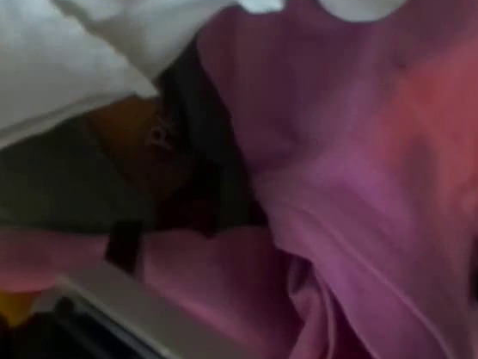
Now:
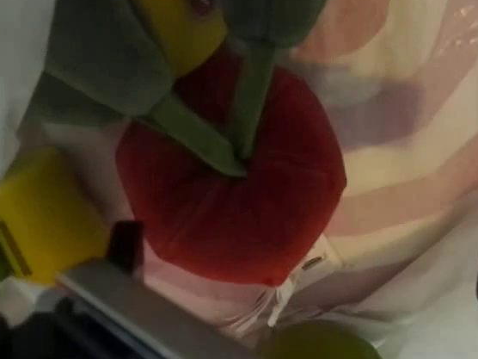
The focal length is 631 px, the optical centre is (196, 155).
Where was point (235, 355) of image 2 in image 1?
on the gripper
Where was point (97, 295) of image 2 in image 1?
on the gripper
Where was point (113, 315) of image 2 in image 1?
on the gripper
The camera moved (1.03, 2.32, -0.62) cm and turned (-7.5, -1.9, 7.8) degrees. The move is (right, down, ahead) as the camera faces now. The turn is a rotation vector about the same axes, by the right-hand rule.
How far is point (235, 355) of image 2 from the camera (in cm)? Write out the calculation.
Same point in image 1: it moves with the camera, so can't triangulate
Depth ≈ 9.1 cm
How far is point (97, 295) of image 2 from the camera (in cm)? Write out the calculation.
Same point in image 1: it moves with the camera, so can't triangulate
Depth ≈ 11.4 cm
